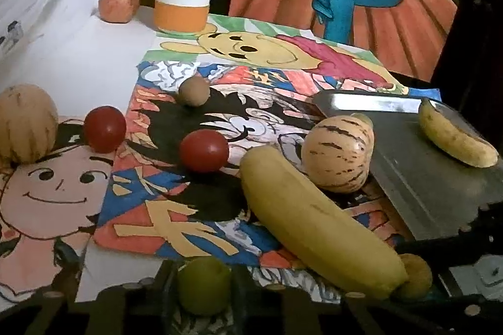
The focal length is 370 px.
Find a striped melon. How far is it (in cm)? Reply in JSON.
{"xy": [337, 148], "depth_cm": 22.3}
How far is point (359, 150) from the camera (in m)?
0.221
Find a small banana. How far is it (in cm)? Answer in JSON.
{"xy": [452, 139], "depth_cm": 30.5}
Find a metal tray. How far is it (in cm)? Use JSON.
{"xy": [433, 190], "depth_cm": 26.9}
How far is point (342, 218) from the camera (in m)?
0.186
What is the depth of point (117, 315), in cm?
8.6
